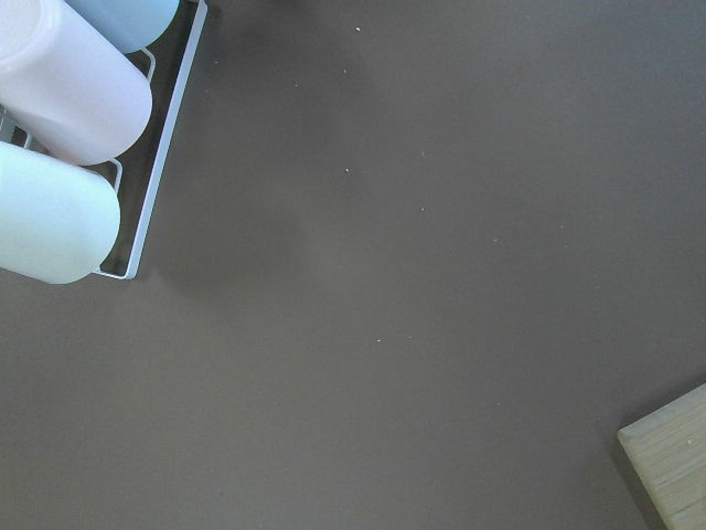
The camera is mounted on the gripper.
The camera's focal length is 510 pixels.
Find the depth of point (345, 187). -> About 39.8 cm.
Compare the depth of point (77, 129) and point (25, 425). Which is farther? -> Point (25, 425) is further away.
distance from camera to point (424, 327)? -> I'd say 39.3 cm.
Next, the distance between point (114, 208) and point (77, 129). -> 4.9 cm or so.
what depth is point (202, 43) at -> Estimated at 40.6 cm.
